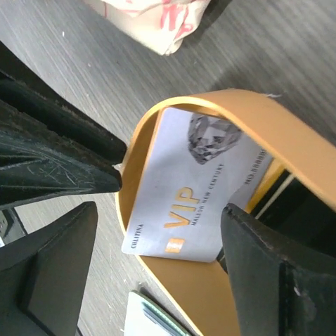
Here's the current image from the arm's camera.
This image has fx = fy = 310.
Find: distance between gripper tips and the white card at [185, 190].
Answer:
0.018 m.
